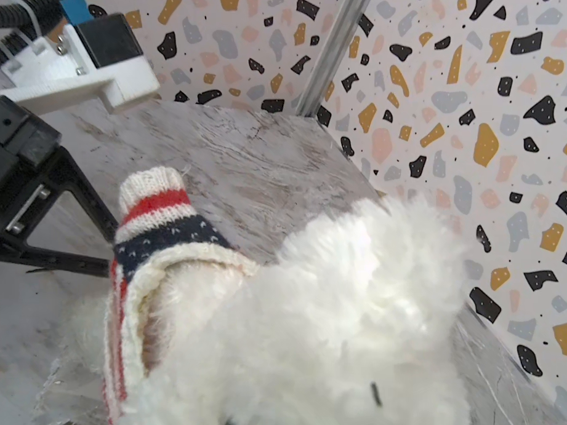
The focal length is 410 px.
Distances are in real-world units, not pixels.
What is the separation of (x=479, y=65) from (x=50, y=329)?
0.656 metres

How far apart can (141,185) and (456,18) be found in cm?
66.1

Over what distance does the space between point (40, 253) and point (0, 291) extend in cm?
16.8

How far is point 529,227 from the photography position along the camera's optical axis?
594 mm

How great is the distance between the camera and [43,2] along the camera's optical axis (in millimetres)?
253

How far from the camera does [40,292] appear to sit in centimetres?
38.2

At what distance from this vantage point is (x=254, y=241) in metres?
0.539

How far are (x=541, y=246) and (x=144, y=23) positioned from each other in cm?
67.7

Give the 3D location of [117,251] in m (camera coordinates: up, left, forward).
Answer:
(-0.015, 0.064, 0.171)

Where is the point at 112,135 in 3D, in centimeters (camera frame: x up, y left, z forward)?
(9.4, 21.9, 57.6)

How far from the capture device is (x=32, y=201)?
0.787 ft

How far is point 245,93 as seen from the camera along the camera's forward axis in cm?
84.2

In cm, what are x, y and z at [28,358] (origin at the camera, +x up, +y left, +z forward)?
(-10.6, 19.4, 33.8)

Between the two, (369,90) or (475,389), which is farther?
(369,90)

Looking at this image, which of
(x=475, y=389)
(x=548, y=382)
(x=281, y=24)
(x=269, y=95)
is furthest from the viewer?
(x=269, y=95)

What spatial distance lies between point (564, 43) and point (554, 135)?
118 millimetres

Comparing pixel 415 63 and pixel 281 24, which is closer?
pixel 415 63

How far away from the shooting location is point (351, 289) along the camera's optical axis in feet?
0.315

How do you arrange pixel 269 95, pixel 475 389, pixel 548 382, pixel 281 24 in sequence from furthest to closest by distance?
pixel 269 95 > pixel 281 24 > pixel 548 382 > pixel 475 389

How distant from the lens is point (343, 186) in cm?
73.6

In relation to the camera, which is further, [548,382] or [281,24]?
[281,24]

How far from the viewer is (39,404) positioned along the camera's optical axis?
318 mm

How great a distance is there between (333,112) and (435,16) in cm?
26.6
